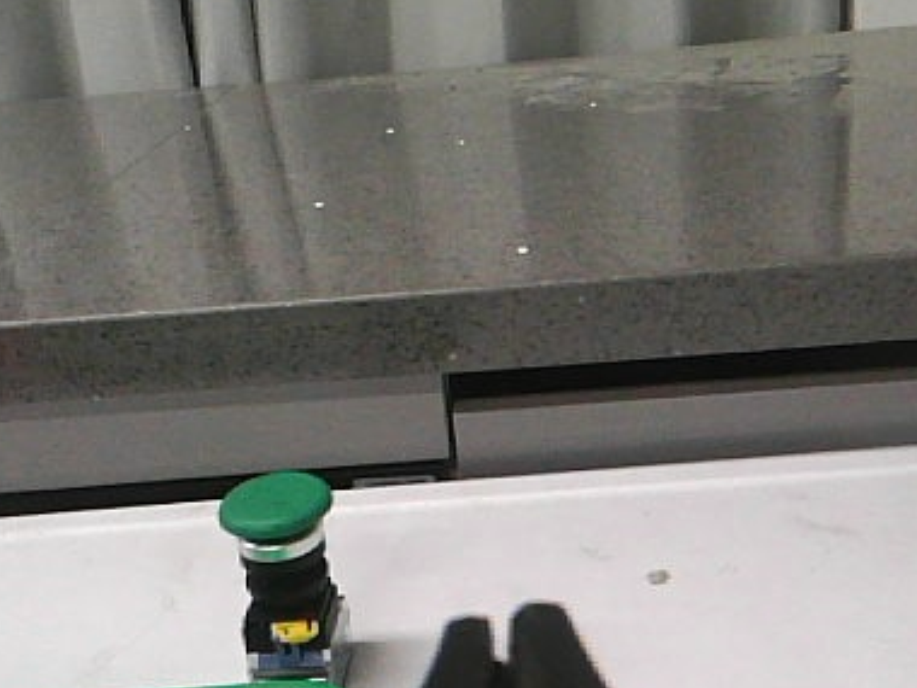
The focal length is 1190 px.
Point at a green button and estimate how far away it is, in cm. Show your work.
Position in the image: (278, 505)
Edges: (220, 506), (329, 506)
Size in the image = 329 - 220 = 109 px
Real size ≈ 3.6 cm
Depth = focal length · real size / size in the image = 1190 · 3.6 / 109 = 39.3 cm
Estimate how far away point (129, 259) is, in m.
0.60
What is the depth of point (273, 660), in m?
0.40
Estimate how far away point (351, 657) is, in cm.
44.4
